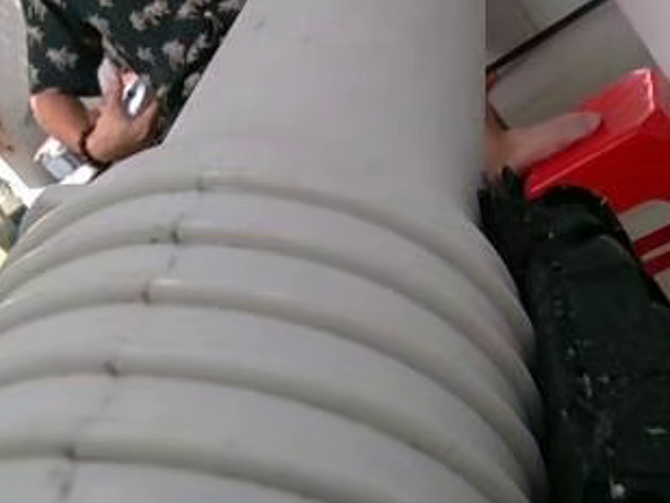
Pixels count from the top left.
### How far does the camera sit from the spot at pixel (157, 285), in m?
0.077 m

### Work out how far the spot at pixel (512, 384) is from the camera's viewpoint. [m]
0.071 m

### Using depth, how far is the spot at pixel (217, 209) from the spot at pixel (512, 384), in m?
0.028 m

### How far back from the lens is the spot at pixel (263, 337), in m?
0.074 m

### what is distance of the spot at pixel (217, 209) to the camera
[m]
0.073 m

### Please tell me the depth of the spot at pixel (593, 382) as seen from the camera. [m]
0.068 m

